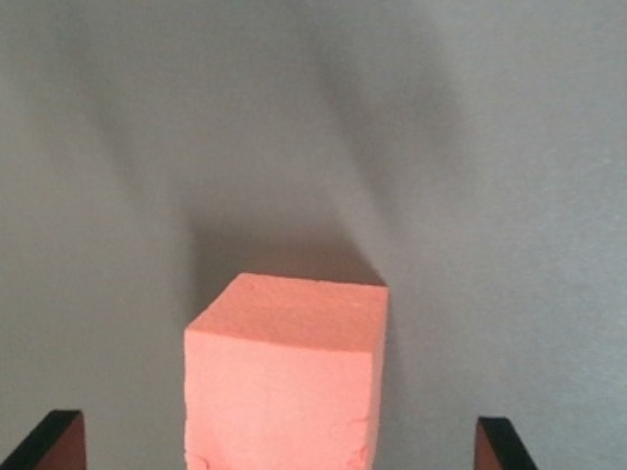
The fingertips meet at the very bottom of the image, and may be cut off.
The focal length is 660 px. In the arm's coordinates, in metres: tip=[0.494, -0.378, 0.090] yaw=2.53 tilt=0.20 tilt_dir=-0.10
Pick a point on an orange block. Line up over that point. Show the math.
Orange block: at (286, 416)
Spot straight below the gripper: (310, 388)
Error right in the image ≈ -0.008 m
Error up in the image ≈ -0.010 m
Image right, in the arm's axes = (cos(yaw), sin(yaw)) = (cos(2.53), sin(2.53)) = (-0.819, 0.574)
Image up, in the arm's axes = (-sin(yaw), cos(yaw)) = (-0.574, -0.819)
Move = error right * image right + error up * image up = -0.008 * (-0.819, 0.574) + (-0.010) * (-0.574, -0.819) = (0.012, 0.004) m
Target = tip + move = (0.494, -0.378) + (0.012, 0.004) = (0.506, -0.374) m
Distance to move = sqrt(0.012^2 + 0.004^2) = 0.013 m
Lined up to begin with (within 0.02 m)? 0.013 < 0.02, so yes
